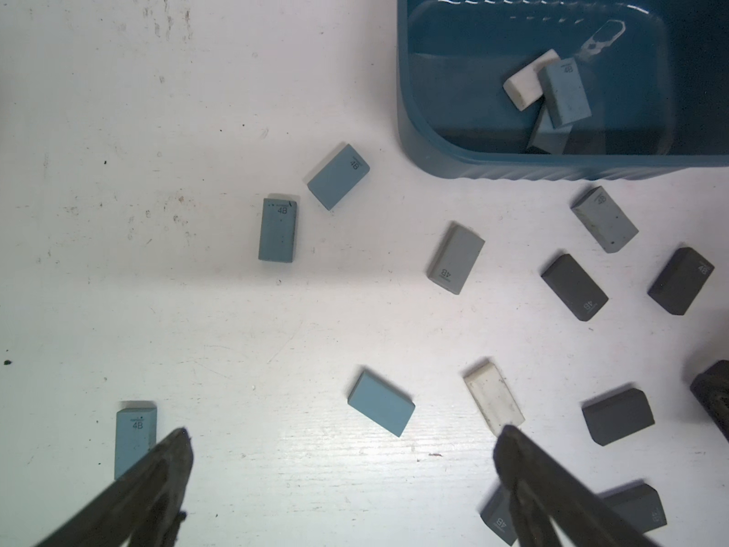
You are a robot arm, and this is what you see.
Guess how far pixel [94, 262] is from the lens. Measure in centimetres. Leave out the unit.
22.1
i need the depth for pixel [584, 525]
Measure in centimetres. Leave out the unit.
6.6
Estimate how far from the lens pixel [553, 178] is. Measure in centimetres. Leave out the unit.
23.6
Depth to pixel [476, 301], please. Measure in centimetres. Leave out the unit.
24.5
Along the viewing direction, how far away is pixel [248, 333]? Measure in centimetres. Leave out the unit.
22.9
Please tell me the depth of pixel [333, 86] as seen from the camera. Measure in centimetres. Leave out the unit.
24.4
